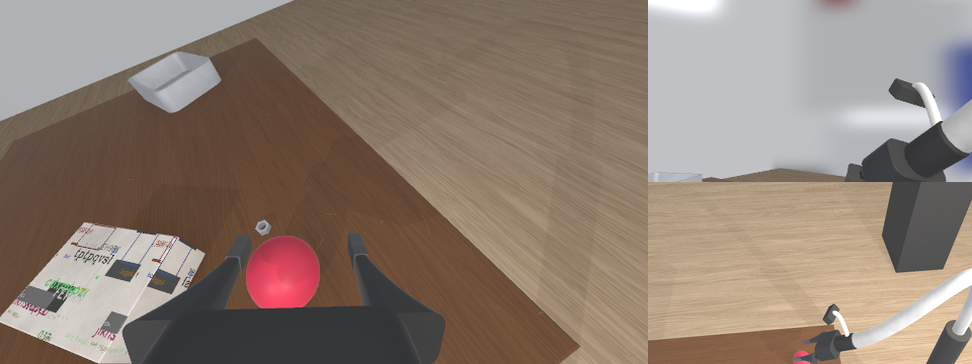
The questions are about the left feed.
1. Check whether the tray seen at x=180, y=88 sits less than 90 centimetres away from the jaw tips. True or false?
True.
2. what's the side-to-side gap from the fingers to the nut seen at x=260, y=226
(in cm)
Left by 4.5 centimetres.
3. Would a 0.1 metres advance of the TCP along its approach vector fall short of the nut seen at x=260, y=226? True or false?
False.
